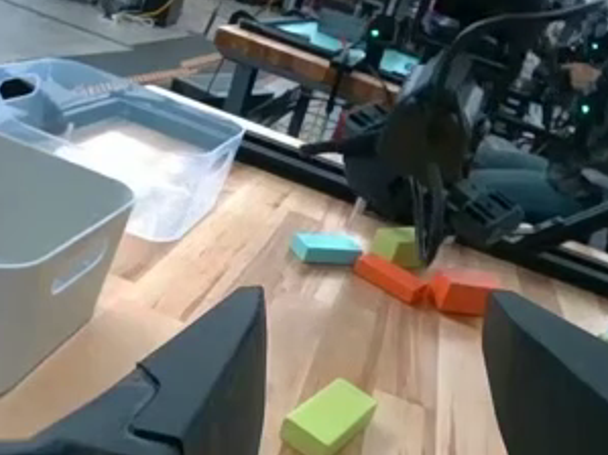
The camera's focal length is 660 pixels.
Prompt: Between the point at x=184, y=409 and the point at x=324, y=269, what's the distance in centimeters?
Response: 50.1 cm.

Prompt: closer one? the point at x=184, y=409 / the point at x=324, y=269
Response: The point at x=184, y=409.

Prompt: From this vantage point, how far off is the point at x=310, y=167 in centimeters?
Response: 77.5 cm.

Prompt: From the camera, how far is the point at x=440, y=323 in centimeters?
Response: 53.9 cm.

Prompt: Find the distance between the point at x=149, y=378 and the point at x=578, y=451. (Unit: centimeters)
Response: 4.9 cm.

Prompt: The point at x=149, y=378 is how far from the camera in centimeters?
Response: 7.5 cm.

